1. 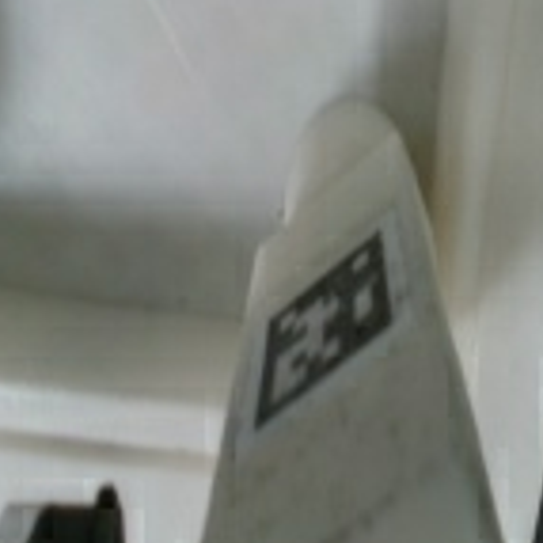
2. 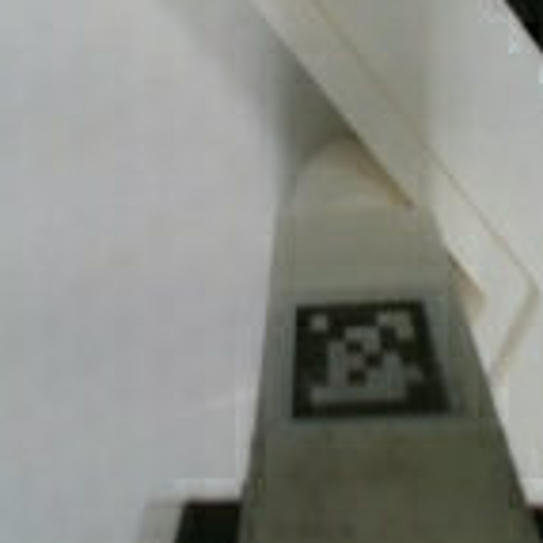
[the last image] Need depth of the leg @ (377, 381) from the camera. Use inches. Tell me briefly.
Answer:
It's about 2.9 inches away.
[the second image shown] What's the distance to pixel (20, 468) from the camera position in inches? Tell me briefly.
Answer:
About 6.4 inches from the camera.
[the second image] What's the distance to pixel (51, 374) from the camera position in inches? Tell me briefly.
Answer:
Roughly 6.1 inches.
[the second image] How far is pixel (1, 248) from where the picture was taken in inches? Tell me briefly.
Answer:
5.9 inches.
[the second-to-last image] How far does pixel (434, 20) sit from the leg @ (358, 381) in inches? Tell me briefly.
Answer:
Roughly 3.1 inches.
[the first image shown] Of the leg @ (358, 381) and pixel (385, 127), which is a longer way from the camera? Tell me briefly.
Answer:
Pixel (385, 127), I'd say.
